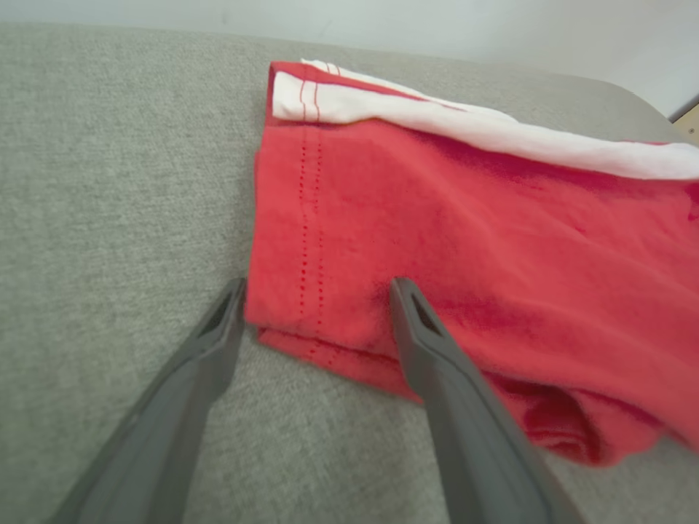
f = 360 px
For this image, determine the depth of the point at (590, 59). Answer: 59.2 cm or so.
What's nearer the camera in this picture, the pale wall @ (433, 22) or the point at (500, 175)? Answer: That would be the point at (500, 175).
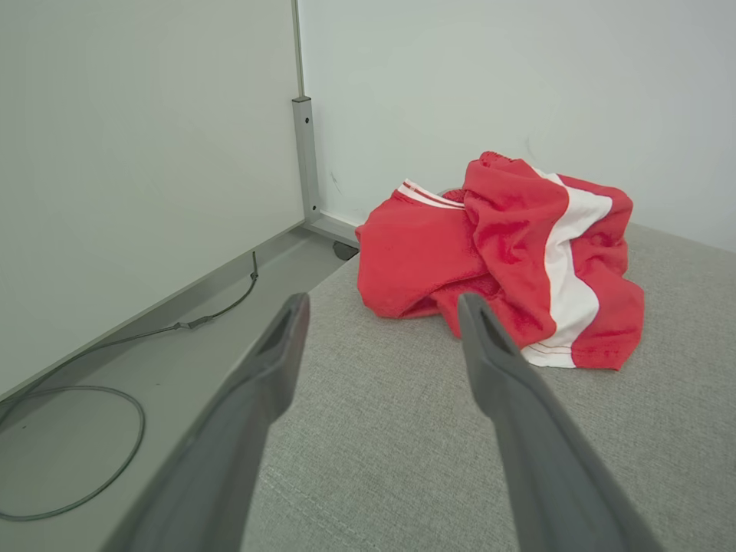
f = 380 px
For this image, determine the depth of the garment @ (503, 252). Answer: 28.6 cm or so.
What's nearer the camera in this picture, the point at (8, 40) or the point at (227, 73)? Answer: That would be the point at (8, 40).
